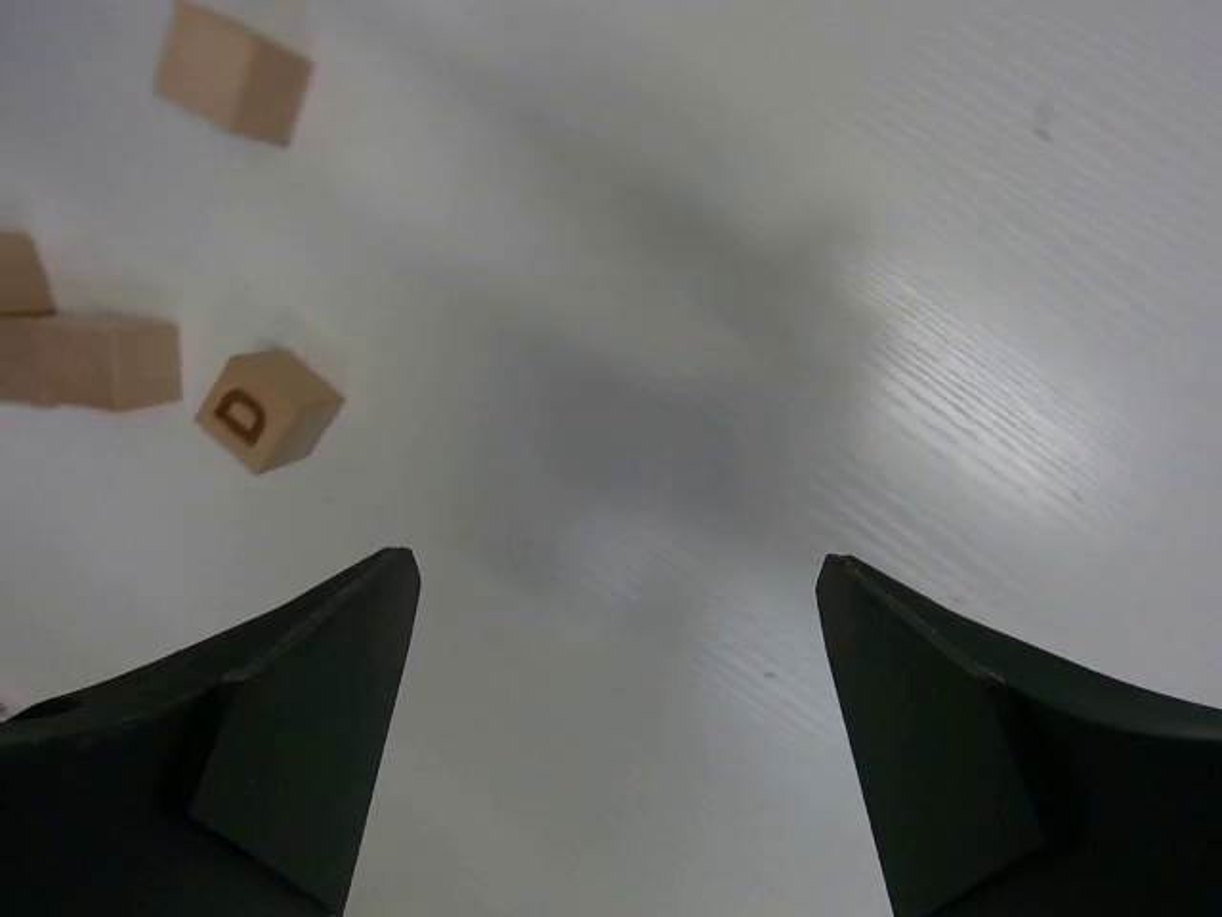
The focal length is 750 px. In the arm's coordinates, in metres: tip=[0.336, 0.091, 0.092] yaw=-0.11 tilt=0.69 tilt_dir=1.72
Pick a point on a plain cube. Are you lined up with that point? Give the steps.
Plain cube: pixel (104, 362)
Going straight down, the gripper lands at: (680, 470)
Error right in the picture ≈ -0.195 m
Error up in the picture ≈ 0.038 m
Picture right, in the arm's axes = (cos(yaw), sin(yaw)) = (cos(-0.11), sin(-0.11)) = (0.994, -0.110)
Picture up, in the arm's axes = (-sin(yaw), cos(yaw)) = (0.110, 0.994)
Move = error right · picture right + error up · picture up = -0.195 · (0.994, -0.110) + 0.038 · (0.110, 0.994) = (-0.190, 0.059) m
New position = tip + move = (0.336, 0.091) + (-0.190, 0.059) = (0.146, 0.150) m
Length of the move = √((-0.190)² + 0.059²) = 0.199 m
Lined up (within 0.02 m)? 0.199 ≥ 0.02, so no
